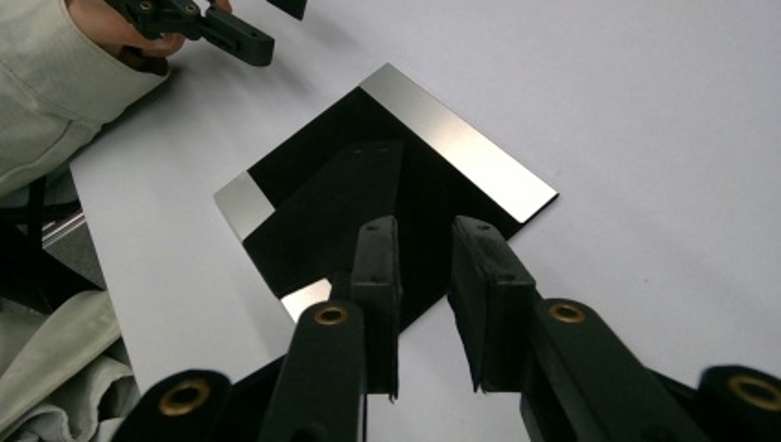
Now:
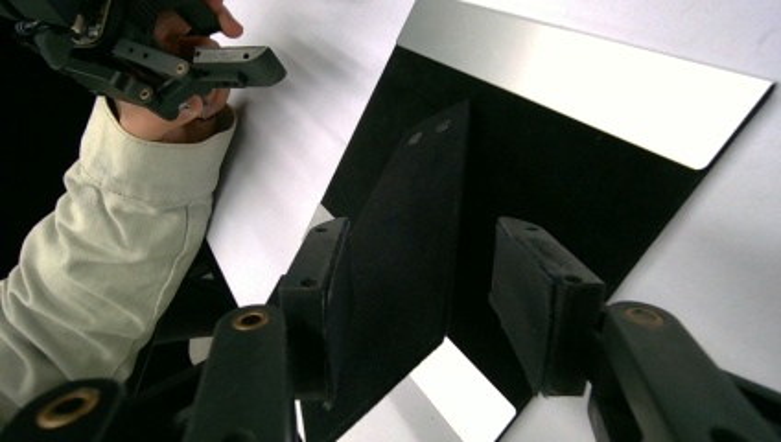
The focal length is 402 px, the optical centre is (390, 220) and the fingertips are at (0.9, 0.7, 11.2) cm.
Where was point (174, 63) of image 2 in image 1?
[185, 2]
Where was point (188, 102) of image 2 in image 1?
[167, 35]
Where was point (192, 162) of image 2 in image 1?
[116, 83]
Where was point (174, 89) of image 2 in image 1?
[172, 18]
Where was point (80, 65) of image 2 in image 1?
out of view
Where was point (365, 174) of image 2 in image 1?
[300, 161]
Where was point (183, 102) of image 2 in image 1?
[166, 32]
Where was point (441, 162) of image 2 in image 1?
[380, 168]
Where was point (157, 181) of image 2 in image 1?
[67, 80]
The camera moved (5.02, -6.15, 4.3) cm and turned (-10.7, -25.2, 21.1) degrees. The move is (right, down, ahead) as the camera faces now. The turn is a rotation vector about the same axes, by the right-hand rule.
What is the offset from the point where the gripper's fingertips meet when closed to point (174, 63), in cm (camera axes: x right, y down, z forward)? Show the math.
Same point in image 1: (185, 2)
Lens distortion: small
With the camera's turn undone = (185, 2) rotated by (10.7, 25.2, -21.1) degrees = (293, -5)
Disparity in x = 293 - 174 = 119 px
Pixels from centre = 293 - 390 = -97 px
Depth = (focal length * move right - pixels from centre * move ahead) / disparity = (402 * 5.02 - (-97) * 4.3) / 119 = (2018.04 - (-417.1)) / 119 = 2435.14 / 119 = 20.5 cm
Right of the camera = (x - centre x) * depth / focal length = (174 - 390) * 20.5 / 402 = -11.0 cm
Down from the camera = (y - centre y) * depth / focal length = (63 - 220) * 20.5 / 402 = -8.0 cm
Offset = (right, down, depth) - fingertips = (-11.0, -8.0, 20.5) - (0.9, 0.7, 11.2) = (-11.9, -8.7, 9.3) cm
Would closing now pinch that exact spot? no
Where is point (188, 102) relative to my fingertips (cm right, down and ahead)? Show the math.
Same point in image 1: (167, 35)
Lens distortion: small
With the camera's turn undone = (167, 35) rotated by (10.7, 25.2, -21.1) degrees = (293, 34)
Disparity in x = 293 - 188 = 105 px
Pixels from centre = 293 - 390 = -97 px
Depth = (focal length * move right - pixels from centre * move ahead) / disparity = (402 * 5.02 - (-97) * 4.3) / 105 = (2018.04 - (-417.1)) / 105 = 2435.14 / 105 = 23.2 cm
Right of the camera = (x - centre x) * depth / focal length = (188 - 390) * 23.2 / 402 = -11.7 cm
Down from the camera = (y - centre y) * depth / focal length = (102 - 220) * 23.2 / 402 = -6.8 cm
Offset = (right, down, depth) - fingertips = (-11.7, -6.8, 23.2) - (0.9, 0.7, 11.2) = (-12.6, -7.5, 12.0) cm
Would closing now pinch that exact spot? no
